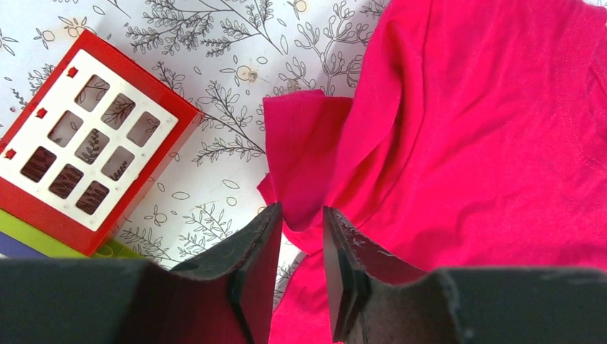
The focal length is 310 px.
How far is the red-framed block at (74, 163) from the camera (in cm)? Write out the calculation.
Physical size ≈ 9.6 cm
Opposite edges: (29, 224), (145, 71)
Size in pixels = √((145 - 29)² + (224 - 71)²) = 192 px
Depth = focal length × physical size / size in pixels = 310 × 9.6 / 192 = 15.5 cm
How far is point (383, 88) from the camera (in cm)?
19.2
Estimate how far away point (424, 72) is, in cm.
20.5
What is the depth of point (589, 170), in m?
0.240
